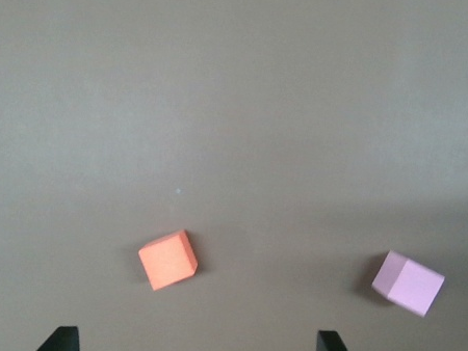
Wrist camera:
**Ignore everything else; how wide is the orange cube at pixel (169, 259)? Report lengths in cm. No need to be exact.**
~7 cm

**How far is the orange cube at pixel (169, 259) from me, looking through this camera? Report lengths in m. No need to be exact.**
~0.57 m

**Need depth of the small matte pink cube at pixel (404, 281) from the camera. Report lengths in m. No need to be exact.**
~0.56 m

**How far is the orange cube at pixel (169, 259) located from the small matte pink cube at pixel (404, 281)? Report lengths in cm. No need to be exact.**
~33 cm

